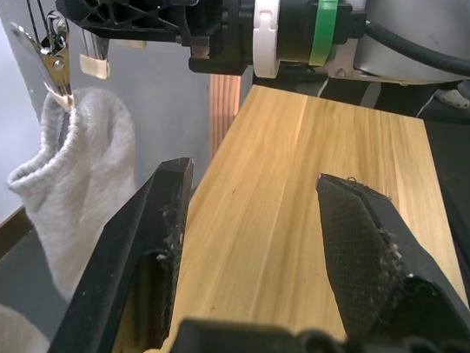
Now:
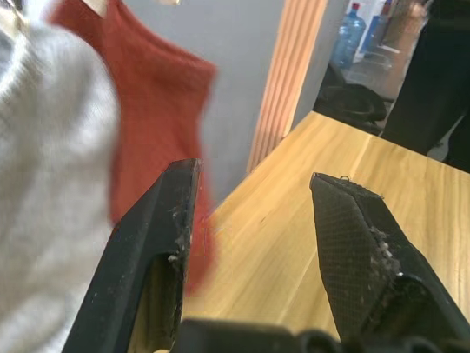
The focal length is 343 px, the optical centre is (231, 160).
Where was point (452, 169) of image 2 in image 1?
[374, 112]
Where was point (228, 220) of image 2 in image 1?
[207, 198]
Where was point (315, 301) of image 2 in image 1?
[287, 242]
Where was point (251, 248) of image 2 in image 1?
[230, 215]
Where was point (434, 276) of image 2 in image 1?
on the gripper
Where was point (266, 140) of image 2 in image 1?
[220, 121]
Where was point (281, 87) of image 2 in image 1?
[223, 73]
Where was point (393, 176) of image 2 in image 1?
[329, 129]
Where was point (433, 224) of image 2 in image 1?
[364, 161]
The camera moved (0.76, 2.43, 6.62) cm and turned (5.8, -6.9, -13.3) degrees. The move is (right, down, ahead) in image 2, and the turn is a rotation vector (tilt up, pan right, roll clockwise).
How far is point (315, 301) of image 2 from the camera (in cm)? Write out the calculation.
Match in image 1: (287, 242)
Lens distortion: small
With the camera's turn undone = (287, 242) rotated by (-5.8, 6.9, 13.3) degrees = (307, 298)
Disparity in x = 307 - 315 = -8 px, too small to triangulate
Estimated depth ~ 25.6 cm
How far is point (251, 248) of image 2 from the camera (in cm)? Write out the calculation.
Match in image 1: (230, 215)
Lens distortion: small
With the camera's turn undone = (230, 215) rotated by (-5.8, 6.9, 13.3) degrees = (254, 254)
Disparity in y = 254 - 248 = 6 px, too small to triangulate
Estimated depth ~ 29.1 cm
